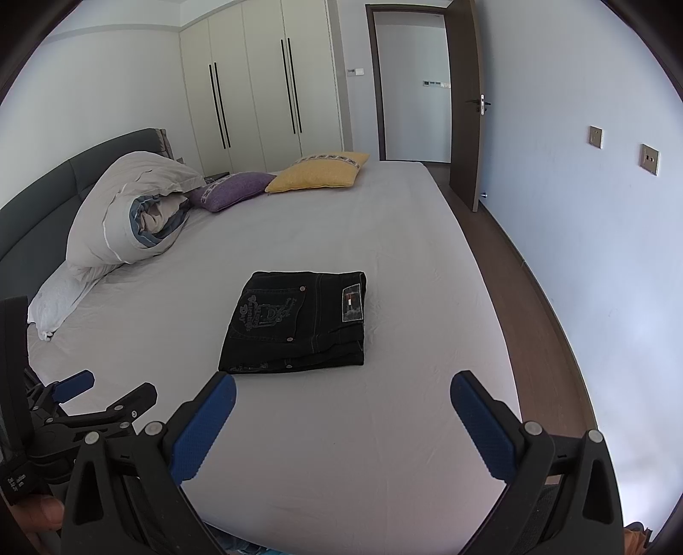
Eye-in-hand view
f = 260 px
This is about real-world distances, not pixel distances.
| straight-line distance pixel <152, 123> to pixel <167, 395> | 7.7ft |
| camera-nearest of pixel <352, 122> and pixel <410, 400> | pixel <410, 400> |
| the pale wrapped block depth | pale wrapped block not visible |
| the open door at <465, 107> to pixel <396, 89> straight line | 4.4ft |
